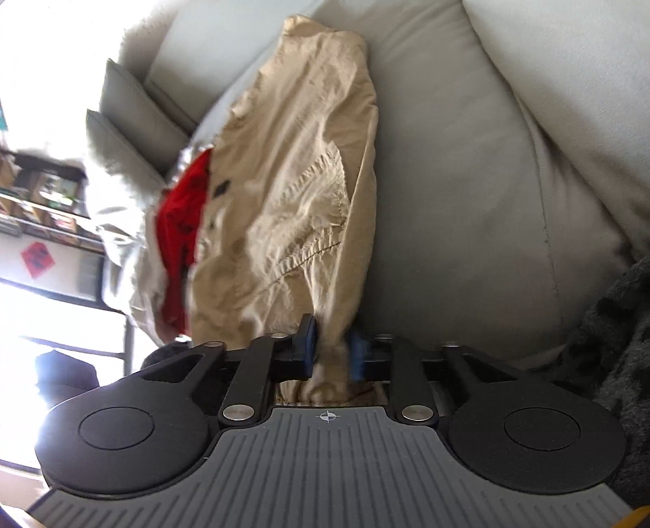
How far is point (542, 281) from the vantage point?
4.62 inches

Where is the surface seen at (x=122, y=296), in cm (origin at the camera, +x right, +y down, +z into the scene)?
(-97.3, 16.7, 113.8)

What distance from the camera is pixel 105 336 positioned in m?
2.460

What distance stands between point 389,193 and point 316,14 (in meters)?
0.417

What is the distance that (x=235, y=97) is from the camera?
54.0 cm

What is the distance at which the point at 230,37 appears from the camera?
1.774 feet

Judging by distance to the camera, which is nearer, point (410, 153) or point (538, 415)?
point (538, 415)

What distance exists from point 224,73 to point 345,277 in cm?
76.7

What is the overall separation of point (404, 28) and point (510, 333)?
280 millimetres

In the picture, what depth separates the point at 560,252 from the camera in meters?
0.112

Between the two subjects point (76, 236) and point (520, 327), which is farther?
point (76, 236)

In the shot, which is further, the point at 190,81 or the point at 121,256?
the point at 121,256

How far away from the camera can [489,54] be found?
0.514 feet

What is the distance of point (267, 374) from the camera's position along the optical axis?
7.2 centimetres

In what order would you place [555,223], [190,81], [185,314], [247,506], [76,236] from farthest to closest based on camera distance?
[76,236] > [190,81] > [185,314] > [555,223] > [247,506]

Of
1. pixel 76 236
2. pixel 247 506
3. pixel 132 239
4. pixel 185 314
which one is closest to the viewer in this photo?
pixel 247 506

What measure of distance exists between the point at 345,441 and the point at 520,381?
4.9 centimetres

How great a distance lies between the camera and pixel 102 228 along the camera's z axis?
120.1 centimetres

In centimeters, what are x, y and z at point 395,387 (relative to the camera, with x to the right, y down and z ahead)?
(1.5, 3.1, 6.8)

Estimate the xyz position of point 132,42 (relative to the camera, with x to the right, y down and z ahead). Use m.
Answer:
(-0.651, -0.711, 0.612)

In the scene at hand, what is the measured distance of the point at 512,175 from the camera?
0.451 ft

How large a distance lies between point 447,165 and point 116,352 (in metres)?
3.567

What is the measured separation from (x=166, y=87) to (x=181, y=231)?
0.690m
